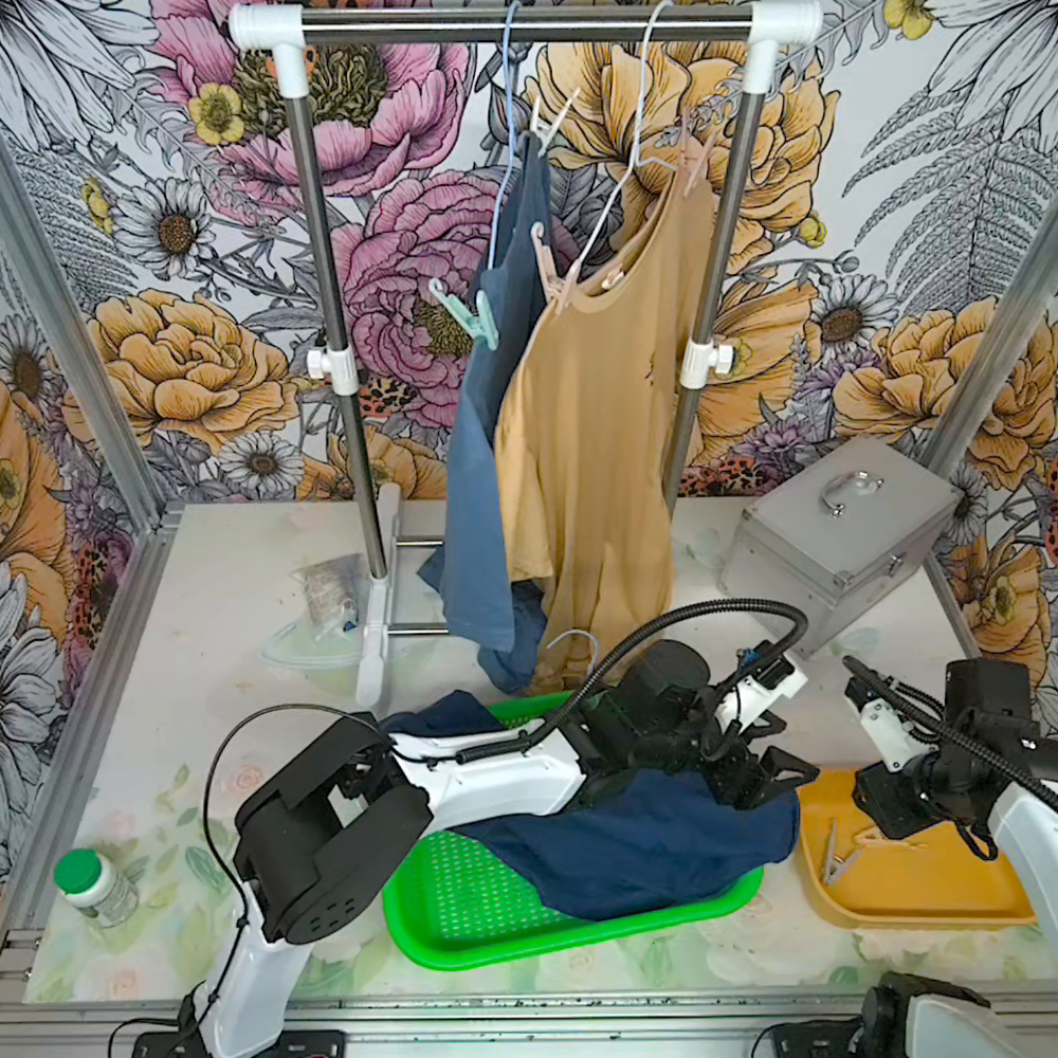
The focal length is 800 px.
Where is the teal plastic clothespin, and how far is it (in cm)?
(480, 323), 63.0 cm
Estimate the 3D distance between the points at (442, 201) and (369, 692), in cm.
58.4
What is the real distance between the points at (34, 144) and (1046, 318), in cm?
119.0
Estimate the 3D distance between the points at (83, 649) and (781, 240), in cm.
103.9
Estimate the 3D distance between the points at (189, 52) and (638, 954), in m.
1.02
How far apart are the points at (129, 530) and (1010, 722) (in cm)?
116.0
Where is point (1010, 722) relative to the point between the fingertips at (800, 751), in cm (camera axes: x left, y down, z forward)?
-11.3, -5.6, -14.8
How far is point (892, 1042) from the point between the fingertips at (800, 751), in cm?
25.0
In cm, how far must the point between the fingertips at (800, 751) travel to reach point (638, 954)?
26.7
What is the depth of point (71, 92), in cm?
83.3
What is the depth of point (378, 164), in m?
0.89
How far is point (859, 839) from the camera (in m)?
0.89
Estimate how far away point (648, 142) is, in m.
0.88
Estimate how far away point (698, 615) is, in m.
0.62
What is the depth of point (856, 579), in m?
0.96
